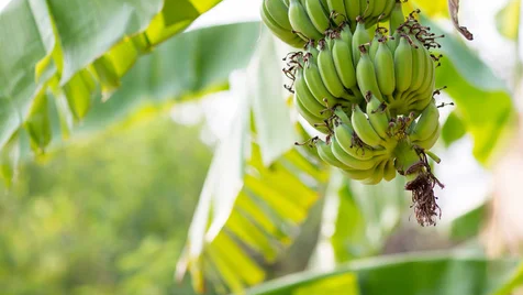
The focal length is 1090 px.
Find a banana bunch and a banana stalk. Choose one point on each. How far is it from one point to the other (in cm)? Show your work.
Banana bunch: pixel (359, 69), depth ≈ 179.1 cm
Banana stalk: pixel (419, 182), depth ≈ 175.8 cm
Gap across the image ≈ 20.4 cm
Depth gap = 179.1 − 175.8 = 3.3 cm
Straight-line distance = √(gap across the image² + depth gap²) = √(20.4² + 3.3²) = 20.7 cm
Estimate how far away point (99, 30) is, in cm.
237.1
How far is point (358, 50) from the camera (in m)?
1.814
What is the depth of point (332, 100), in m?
1.849
